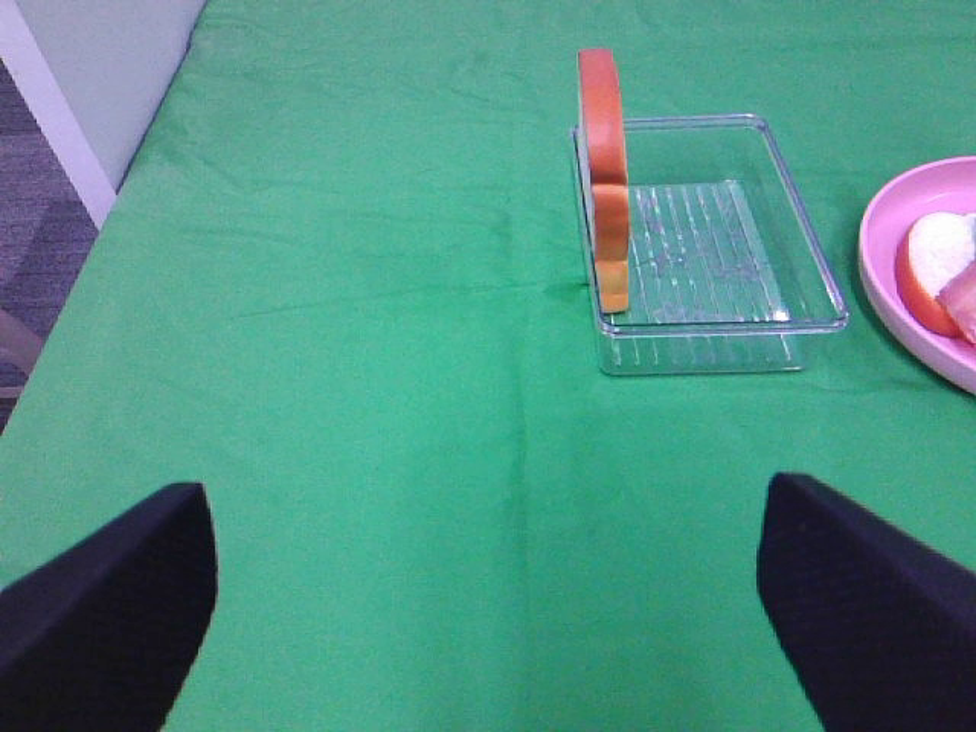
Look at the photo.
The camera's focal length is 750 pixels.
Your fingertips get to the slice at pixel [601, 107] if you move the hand 2.6 in right, 1.7 in up and 12.3 in forward.
